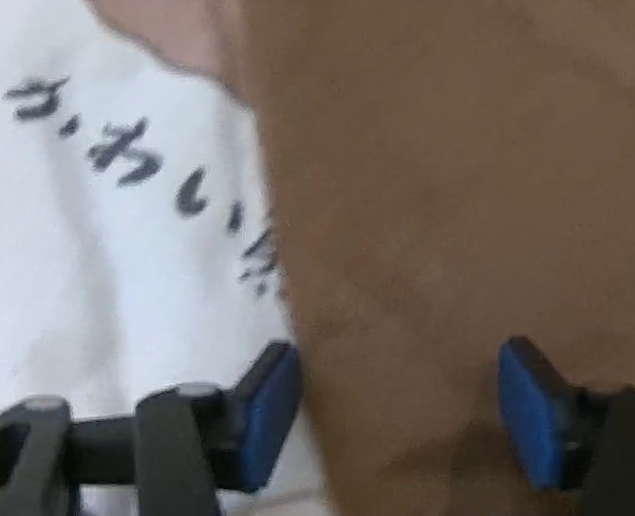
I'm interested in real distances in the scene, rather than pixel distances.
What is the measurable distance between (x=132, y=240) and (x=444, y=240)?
0.265 feet

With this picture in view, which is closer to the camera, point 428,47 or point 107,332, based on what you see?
point 107,332

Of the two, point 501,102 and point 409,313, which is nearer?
point 409,313

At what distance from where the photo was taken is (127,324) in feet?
0.551

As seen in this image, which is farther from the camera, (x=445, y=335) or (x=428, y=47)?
(x=428, y=47)

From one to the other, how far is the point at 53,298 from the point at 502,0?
0.165 m

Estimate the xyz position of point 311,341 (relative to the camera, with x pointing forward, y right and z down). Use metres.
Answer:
(0.162, -0.001, 0.020)

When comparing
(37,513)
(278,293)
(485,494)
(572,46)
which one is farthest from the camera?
(572,46)

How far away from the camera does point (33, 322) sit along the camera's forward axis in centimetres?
16.3

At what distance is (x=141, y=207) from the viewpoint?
18.0cm

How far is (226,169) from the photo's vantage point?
0.189 metres

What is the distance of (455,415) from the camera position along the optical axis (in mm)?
162

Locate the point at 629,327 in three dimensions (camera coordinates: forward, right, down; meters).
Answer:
(0.180, 0.086, 0.021)

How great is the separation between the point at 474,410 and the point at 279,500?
0.052 m

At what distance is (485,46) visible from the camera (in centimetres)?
20.5

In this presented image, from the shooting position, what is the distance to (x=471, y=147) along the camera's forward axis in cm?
19.1

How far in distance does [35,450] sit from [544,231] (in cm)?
14.7

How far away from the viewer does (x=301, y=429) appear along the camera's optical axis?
166 millimetres

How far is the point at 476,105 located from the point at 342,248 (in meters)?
0.064

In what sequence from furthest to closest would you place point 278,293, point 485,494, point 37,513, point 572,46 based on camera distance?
point 572,46
point 278,293
point 485,494
point 37,513

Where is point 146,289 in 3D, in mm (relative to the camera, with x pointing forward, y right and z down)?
(172, -43, 8)

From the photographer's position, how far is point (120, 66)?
194mm

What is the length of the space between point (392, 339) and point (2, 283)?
0.323ft
